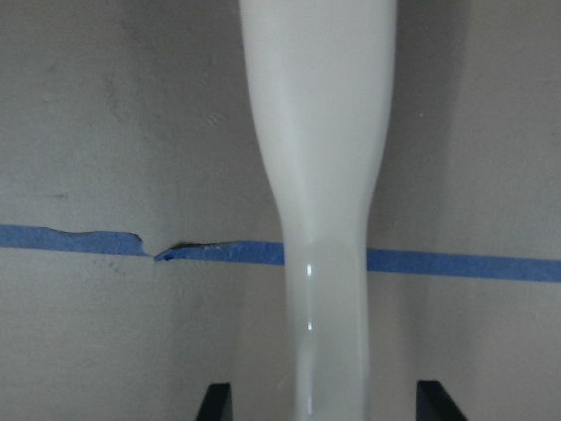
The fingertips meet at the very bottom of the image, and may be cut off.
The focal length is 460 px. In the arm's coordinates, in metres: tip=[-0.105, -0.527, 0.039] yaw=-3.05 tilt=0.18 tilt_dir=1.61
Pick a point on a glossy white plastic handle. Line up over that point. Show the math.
Glossy white plastic handle: pixel (318, 54)
Going straight down, the gripper lands at: (316, 342)
Offset right in the image ~ -0.002 m
Offset up in the image ~ 0.113 m
Image right, in the arm's axes = (cos(yaw), sin(yaw)) = (cos(-3.05), sin(-3.05)) = (-0.996, -0.091)
Image up, in the arm's axes = (-sin(yaw), cos(yaw)) = (0.091, -0.996)
Move = offset right * image right + offset up * image up = -0.002 * (-0.996, -0.091) + 0.113 * (0.091, -0.996) = (0.012, -0.112) m
Target = tip + move = (-0.105, -0.527) + (0.012, -0.112) = (-0.093, -0.639) m
Distance to move = sqrt(0.012**2 + (-0.112)**2) = 0.113 m
Already lined up (within 0.02 m)? 0.113 >= 0.02, so no
